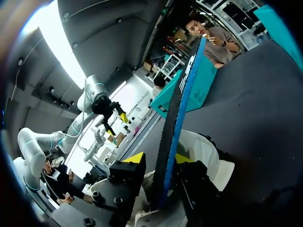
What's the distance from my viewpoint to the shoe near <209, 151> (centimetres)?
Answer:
12
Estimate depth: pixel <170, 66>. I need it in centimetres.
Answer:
346
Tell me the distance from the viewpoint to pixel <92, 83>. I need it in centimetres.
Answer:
44
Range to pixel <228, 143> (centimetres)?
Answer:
16
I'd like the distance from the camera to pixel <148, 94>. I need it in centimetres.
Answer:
445
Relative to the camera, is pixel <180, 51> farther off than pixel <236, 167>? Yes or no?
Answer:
yes
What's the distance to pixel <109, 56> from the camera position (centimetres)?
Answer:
315
